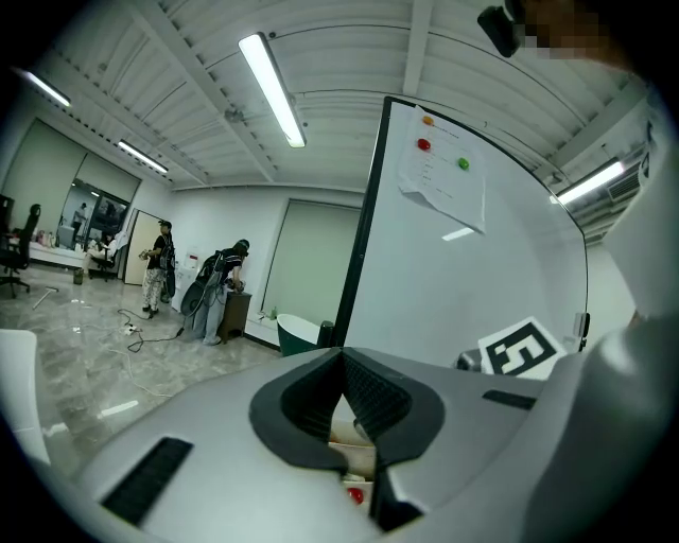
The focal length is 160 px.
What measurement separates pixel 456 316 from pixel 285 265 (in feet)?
8.921

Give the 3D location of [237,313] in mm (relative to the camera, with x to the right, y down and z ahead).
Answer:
(-1702, 696, 2341)

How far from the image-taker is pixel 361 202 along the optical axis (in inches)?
105.70

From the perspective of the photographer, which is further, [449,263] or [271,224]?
[271,224]

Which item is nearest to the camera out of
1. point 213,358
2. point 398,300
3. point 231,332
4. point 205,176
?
point 398,300

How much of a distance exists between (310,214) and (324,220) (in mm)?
282

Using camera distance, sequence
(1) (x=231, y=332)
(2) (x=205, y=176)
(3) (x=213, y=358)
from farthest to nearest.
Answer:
(2) (x=205, y=176) → (1) (x=231, y=332) → (3) (x=213, y=358)

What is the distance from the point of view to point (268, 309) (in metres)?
2.636

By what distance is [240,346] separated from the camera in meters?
2.184

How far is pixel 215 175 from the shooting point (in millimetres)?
2732

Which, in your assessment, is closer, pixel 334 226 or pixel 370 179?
pixel 370 179

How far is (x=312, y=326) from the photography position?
2264 mm

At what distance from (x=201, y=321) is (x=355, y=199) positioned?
10.197ft

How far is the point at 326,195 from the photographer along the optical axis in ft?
9.010

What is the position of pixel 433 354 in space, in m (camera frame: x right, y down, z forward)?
(0.160, 0.144, 0.236)

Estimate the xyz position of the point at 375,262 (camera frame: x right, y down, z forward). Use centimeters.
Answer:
(5.5, -1.4, 25.1)

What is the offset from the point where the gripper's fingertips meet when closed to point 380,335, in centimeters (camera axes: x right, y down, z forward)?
(5.5, 4.9, 12.9)

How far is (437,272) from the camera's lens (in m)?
0.250

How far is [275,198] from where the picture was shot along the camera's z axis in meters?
2.815

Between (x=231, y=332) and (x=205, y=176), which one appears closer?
(x=231, y=332)

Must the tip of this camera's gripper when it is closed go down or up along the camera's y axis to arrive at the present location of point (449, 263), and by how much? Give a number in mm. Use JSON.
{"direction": "up", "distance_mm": 67}

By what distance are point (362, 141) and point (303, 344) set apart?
247.8 cm

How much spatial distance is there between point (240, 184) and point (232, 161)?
511mm

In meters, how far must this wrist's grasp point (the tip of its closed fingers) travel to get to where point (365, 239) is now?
0.182

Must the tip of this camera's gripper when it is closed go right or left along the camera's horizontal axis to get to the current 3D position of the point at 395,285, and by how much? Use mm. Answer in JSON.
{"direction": "right", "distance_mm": 79}

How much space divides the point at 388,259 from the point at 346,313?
4.30 inches

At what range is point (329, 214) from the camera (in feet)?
9.032
